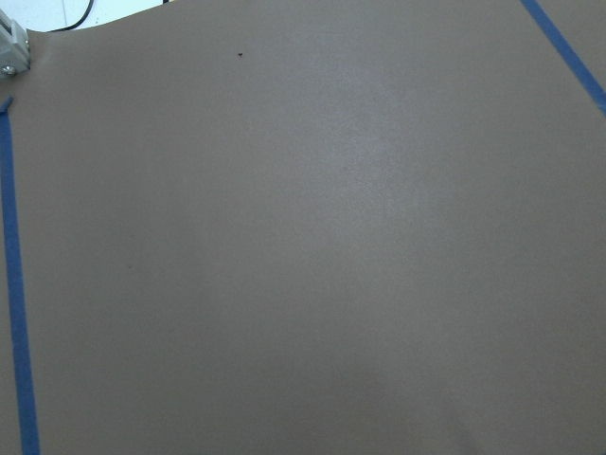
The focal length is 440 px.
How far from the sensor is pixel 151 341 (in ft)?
0.847

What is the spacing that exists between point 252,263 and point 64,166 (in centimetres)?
15.8

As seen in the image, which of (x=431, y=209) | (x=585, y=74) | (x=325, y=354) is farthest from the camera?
(x=585, y=74)

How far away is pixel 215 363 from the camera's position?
0.819ft

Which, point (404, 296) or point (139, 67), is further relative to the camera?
point (139, 67)

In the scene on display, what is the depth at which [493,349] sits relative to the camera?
9.39 inches

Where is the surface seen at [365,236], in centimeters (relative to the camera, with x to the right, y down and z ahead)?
(3.8, 0.6, 27.1)

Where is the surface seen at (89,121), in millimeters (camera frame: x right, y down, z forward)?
(-159, -77, 325)

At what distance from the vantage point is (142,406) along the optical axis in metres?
0.245

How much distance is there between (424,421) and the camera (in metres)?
0.228

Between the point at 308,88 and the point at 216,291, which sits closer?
the point at 216,291

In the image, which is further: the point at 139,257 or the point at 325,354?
the point at 139,257

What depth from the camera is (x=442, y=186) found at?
10.96 inches

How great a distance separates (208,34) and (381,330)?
10.27 inches

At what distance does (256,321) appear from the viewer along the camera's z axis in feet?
0.843

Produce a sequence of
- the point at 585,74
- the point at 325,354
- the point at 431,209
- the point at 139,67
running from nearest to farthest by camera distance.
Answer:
the point at 325,354 < the point at 431,209 < the point at 585,74 < the point at 139,67

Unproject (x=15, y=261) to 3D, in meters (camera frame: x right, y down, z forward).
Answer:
(-0.189, 0.023, 0.287)

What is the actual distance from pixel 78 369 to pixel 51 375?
1.6cm

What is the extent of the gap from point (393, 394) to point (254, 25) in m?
0.286

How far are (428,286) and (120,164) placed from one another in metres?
0.222

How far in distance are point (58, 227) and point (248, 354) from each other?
158 mm

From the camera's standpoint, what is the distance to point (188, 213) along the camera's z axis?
0.288m

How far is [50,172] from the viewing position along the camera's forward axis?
0.311 metres
